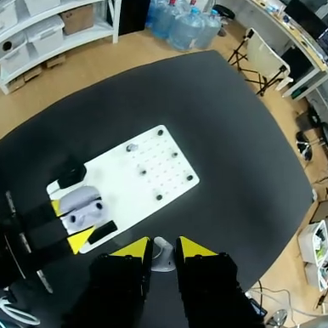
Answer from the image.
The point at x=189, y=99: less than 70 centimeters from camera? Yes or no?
Yes.
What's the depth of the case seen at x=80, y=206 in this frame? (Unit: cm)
17.2 centimeters.
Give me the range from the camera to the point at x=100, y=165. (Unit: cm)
35.5 centimeters.
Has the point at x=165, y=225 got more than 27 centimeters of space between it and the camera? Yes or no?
Yes.
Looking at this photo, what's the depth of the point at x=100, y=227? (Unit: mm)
306 millimeters.
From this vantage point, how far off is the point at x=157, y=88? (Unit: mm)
447 millimeters.
